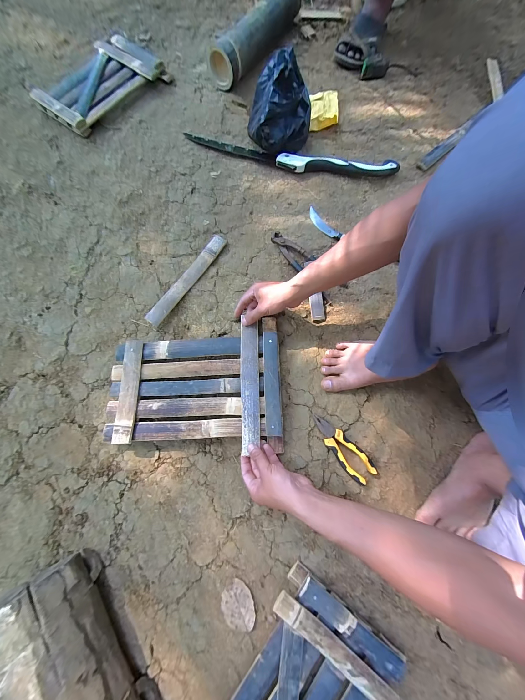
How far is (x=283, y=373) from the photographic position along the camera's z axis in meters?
0.527

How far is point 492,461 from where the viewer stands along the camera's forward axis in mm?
420

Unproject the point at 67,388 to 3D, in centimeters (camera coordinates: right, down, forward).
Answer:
(-43.3, 8.4, 53.2)

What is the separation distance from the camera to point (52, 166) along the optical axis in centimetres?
68.5

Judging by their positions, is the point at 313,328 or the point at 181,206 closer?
the point at 313,328

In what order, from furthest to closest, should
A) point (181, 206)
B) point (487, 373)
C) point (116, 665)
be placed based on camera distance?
point (181, 206), point (116, 665), point (487, 373)

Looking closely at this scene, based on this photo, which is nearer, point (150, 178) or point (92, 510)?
point (92, 510)

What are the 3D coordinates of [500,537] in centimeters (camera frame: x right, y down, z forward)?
(34.9, 27.6, 35.2)

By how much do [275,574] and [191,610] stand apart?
6.33 inches

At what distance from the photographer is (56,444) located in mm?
506

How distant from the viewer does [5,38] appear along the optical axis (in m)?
0.867

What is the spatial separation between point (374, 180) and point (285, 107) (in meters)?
0.295

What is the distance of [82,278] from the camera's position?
0.595 m

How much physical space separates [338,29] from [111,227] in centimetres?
107.0

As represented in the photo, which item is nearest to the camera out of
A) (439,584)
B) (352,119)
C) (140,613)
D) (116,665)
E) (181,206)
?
(439,584)

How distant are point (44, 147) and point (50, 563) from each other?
41.63 inches

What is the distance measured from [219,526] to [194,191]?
800mm

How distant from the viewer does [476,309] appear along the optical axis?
8.62 inches

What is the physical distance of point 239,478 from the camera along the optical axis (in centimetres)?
48.7

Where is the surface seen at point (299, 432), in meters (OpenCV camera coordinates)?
(0.076, 0.169, 0.490)

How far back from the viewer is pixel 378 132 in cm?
71.8

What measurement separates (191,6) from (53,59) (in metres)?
0.573

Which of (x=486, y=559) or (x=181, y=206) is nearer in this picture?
(x=486, y=559)
